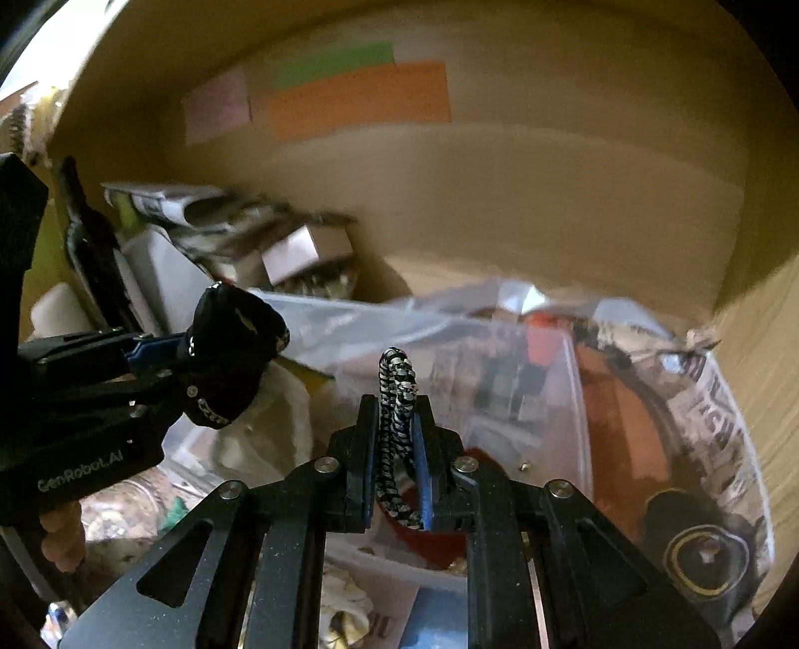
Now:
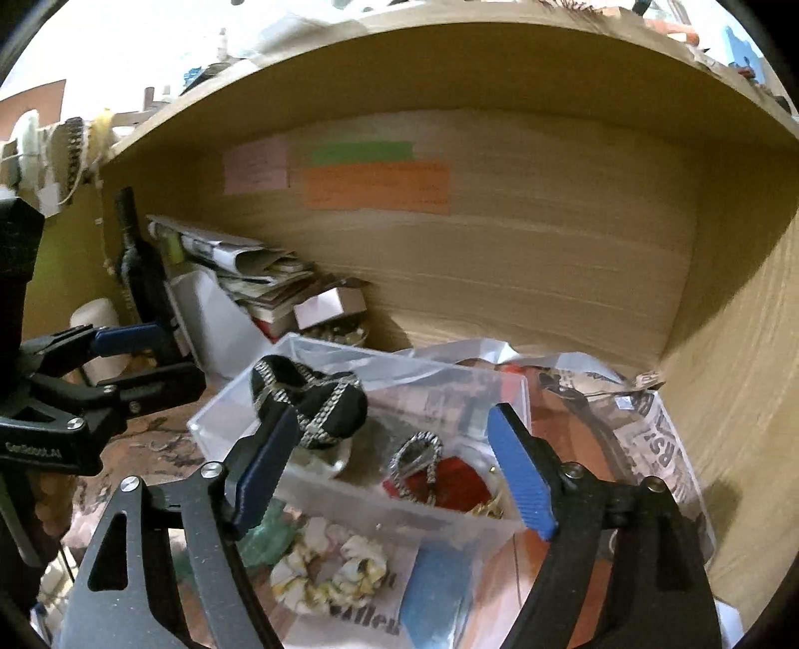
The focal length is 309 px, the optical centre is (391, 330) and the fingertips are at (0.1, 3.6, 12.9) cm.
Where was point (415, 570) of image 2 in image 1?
[414, 616]
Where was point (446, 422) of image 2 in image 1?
[459, 395]
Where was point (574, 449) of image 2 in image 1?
[624, 426]
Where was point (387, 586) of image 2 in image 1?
[376, 638]
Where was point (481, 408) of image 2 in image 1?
[505, 374]
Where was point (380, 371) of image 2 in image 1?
[370, 330]
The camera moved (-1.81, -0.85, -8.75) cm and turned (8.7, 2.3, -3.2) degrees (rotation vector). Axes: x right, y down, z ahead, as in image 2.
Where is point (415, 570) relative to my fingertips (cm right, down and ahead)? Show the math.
In image 1: (414, 616)
Lens distortion: too large to triangulate
Depth ≈ 17.6 cm
Right of the camera ≈ 1.7 cm
Down from the camera ≈ 17.7 cm
Offset = (right, down, depth) - fingertips = (1.7, 17.7, 17.6) - (0.1, 3.6, 12.9) = (1.6, 14.1, 4.7) cm
Between the fingers? no
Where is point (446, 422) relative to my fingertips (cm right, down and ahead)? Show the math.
In image 1: (459, 395)
Lens distortion: too large to triangulate
Depth ≈ 32.0 cm
Right of the camera ≈ 5.9 cm
Down from the camera ≈ 9.9 cm
Offset = (right, down, depth) - fingertips = (5.9, 9.9, 32.0) - (0.1, 3.6, 12.9) = (5.8, 6.3, 19.1) cm
Between the fingers? no
